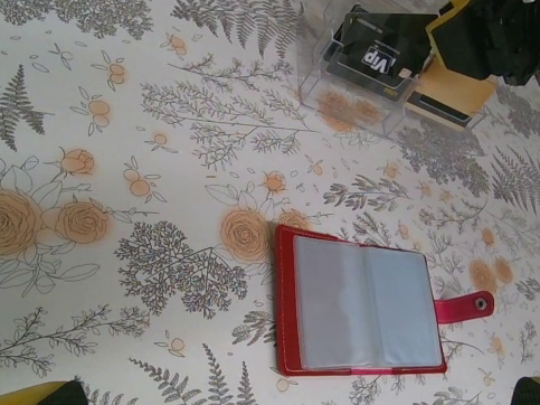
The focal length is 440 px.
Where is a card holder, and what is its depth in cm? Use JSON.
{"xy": [359, 310], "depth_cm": 32.3}
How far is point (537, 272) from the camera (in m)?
0.494
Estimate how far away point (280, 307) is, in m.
0.294
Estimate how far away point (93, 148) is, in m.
0.273
